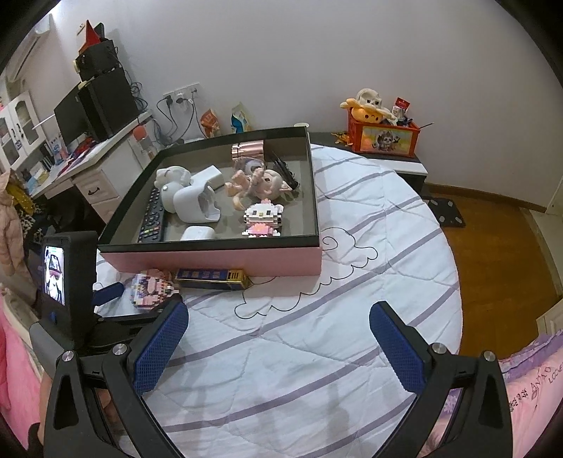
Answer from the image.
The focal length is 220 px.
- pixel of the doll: column 260, row 183
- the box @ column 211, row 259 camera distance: 207 millimetres.
